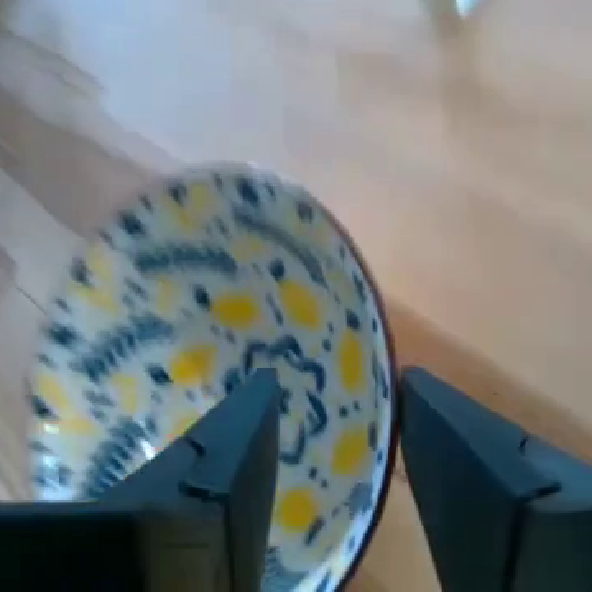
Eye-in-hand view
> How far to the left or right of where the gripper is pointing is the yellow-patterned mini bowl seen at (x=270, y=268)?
left: 0.6 in
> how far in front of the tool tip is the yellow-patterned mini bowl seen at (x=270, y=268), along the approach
about 1.4 in
